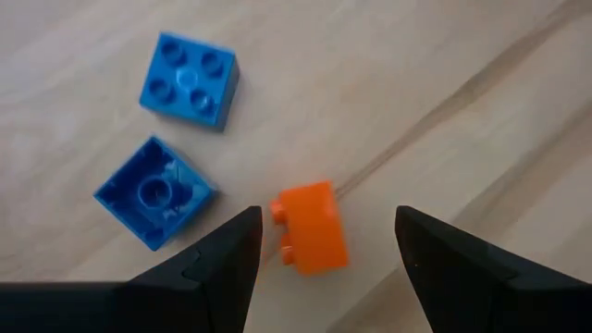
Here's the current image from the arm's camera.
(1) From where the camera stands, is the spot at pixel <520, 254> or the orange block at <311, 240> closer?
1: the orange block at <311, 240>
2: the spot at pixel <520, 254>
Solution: 1
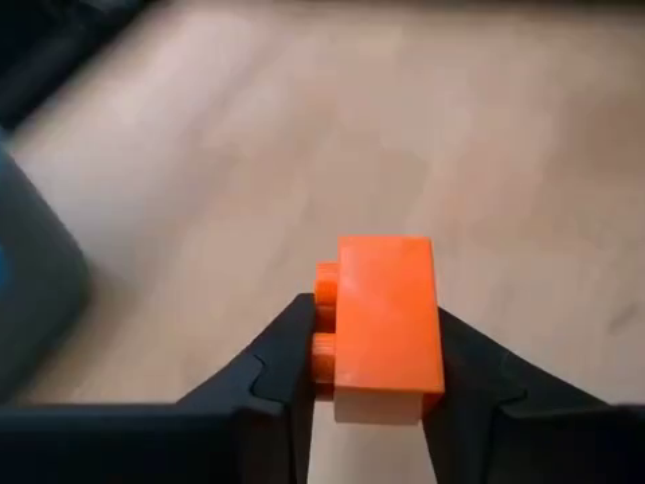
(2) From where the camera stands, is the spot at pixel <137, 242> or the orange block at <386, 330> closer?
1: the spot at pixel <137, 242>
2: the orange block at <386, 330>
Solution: 2
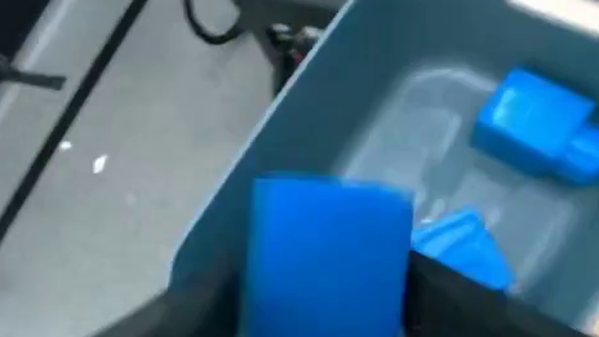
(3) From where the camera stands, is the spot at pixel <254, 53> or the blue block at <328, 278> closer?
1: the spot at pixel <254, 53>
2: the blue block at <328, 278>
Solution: 2
